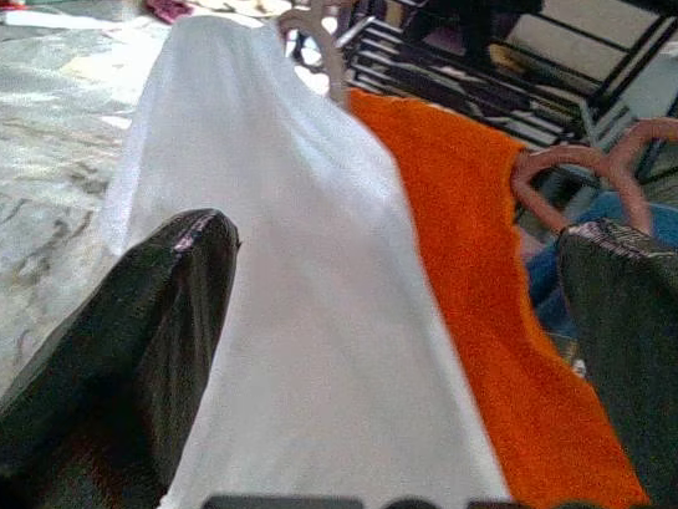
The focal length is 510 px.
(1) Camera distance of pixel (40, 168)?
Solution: 46.7 in.
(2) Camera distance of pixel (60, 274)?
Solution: 39.4 in.
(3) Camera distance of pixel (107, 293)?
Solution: 2.7 in.
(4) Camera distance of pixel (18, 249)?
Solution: 39.8 in.
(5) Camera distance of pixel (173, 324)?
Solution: 2.7 in.
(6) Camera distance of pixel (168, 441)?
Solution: 2.8 in.
